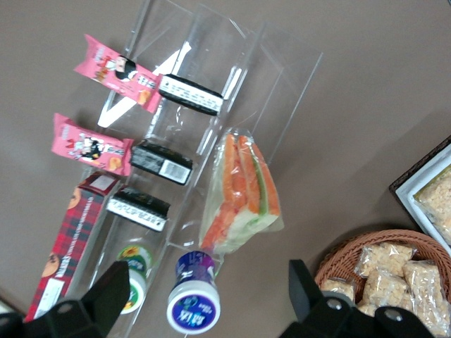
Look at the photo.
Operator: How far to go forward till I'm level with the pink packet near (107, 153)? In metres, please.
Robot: 0.248
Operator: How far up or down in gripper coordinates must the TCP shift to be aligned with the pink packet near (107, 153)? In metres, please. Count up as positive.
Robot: 0.046
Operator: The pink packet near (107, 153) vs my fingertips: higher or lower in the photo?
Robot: Higher.
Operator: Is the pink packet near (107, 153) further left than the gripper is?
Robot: Yes.
